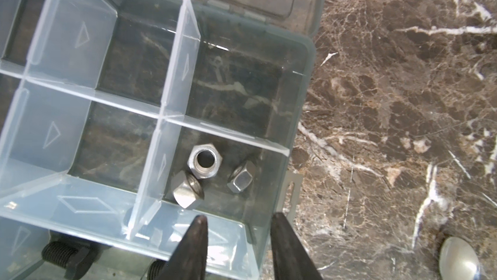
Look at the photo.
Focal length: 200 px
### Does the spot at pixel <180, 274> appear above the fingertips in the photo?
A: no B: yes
A

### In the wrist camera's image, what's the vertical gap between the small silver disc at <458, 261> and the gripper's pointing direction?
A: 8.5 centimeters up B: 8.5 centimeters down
B

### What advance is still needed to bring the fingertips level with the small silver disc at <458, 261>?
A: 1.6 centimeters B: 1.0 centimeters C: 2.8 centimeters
C

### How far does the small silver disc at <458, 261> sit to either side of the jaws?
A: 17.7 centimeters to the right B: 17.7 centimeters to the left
A

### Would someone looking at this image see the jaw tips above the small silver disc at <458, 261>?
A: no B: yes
B

